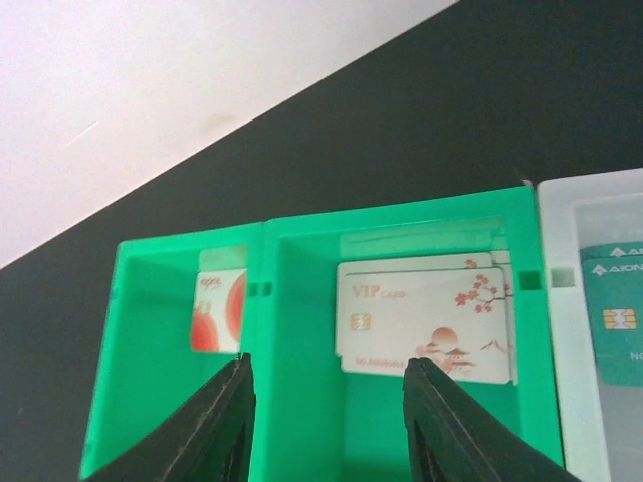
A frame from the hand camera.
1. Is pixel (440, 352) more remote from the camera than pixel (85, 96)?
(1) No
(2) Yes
(1)
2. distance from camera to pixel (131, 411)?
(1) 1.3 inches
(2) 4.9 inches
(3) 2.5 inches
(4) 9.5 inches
(4)
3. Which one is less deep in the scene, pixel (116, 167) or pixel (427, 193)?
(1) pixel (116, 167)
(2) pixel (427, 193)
(2)
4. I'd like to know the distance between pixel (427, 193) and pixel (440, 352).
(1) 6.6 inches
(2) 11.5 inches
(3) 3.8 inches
(3)
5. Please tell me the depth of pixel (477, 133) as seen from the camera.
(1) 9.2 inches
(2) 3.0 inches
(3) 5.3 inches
(1)
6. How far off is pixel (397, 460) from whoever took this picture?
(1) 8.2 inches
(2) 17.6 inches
(1)
